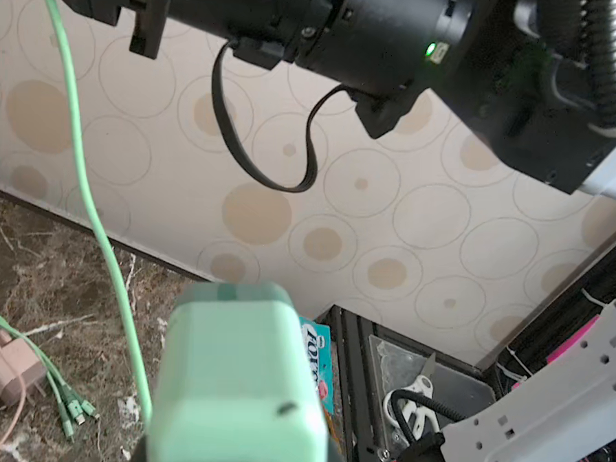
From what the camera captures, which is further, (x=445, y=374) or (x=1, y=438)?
(x=445, y=374)

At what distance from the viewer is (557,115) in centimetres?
18.3

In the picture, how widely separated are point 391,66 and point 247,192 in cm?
50.9

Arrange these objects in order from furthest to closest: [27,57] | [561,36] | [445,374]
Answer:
[445,374], [27,57], [561,36]

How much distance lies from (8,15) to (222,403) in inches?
25.55

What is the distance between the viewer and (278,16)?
0.157 m

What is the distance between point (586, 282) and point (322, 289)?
1.216ft

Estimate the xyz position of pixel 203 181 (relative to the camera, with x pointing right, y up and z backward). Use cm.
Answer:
(-15.6, 6.8, -65.5)

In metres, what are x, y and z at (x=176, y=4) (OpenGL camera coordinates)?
(-0.047, 0.075, -0.152)

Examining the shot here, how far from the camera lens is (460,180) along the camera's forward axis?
66.4 centimetres

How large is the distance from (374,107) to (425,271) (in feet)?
1.909

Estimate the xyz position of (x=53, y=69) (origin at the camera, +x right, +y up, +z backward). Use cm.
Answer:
(-34.1, 20.2, -55.7)

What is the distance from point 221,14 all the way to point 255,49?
17 mm

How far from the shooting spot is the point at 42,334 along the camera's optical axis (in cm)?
48.1

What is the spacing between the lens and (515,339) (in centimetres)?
81.8

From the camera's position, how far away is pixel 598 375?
1.248 ft

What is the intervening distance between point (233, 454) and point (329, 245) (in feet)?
2.167

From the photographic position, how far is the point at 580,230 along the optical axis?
0.712 meters

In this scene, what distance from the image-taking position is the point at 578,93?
17.5 centimetres

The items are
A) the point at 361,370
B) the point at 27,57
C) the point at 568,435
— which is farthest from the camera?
the point at 361,370

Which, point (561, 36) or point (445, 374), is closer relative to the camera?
point (561, 36)

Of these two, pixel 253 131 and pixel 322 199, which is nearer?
pixel 253 131

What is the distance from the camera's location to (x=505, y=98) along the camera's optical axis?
0.591 feet
